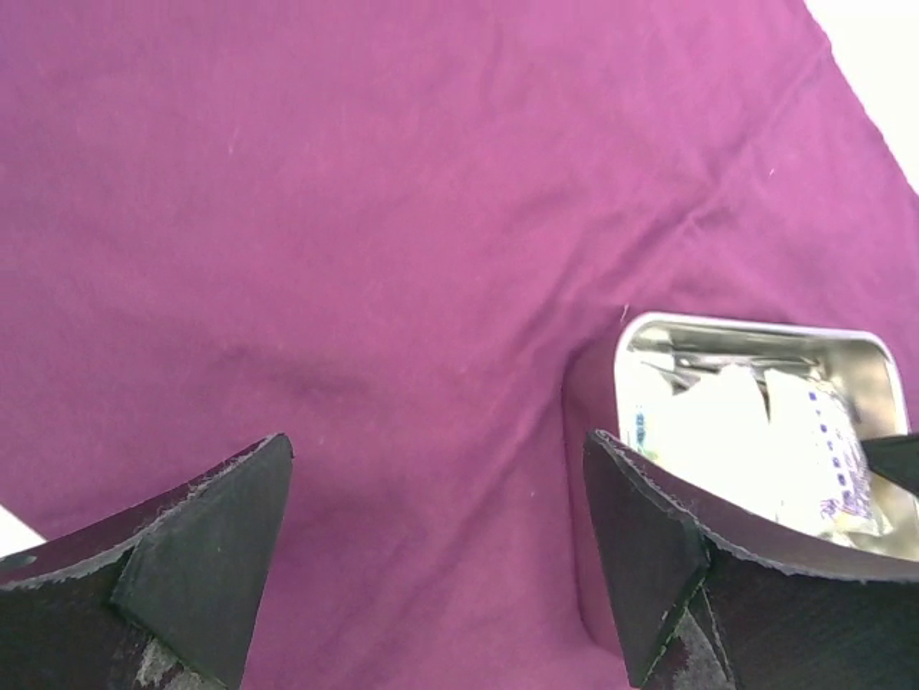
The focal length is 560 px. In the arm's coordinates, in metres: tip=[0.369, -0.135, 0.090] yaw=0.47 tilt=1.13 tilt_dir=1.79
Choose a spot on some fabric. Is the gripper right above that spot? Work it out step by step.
Fabric: pixel (346, 223)
Where the gripper would land: (354, 453)
Offset right in the image ≈ -0.008 m
Offset up in the image ≈ 0.093 m
Image right, in the arm's axes = (cos(yaw), sin(yaw)) = (cos(0.47), sin(0.47)) = (0.892, 0.453)
Image up, in the arm's axes = (-sin(yaw), cos(yaw)) = (-0.453, 0.892)
Move = offset right × image right + offset up × image up = -0.008 × (0.892, 0.453) + 0.093 × (-0.453, 0.892) = (-0.049, 0.079) m
Goal = tip + move = (0.369, -0.135) + (-0.049, 0.079) = (0.320, -0.056) m
Distance to move = √((-0.049)² + 0.079²) = 0.093 m
Lined up (within 0.02 m)? 0.093 ≥ 0.02, so no
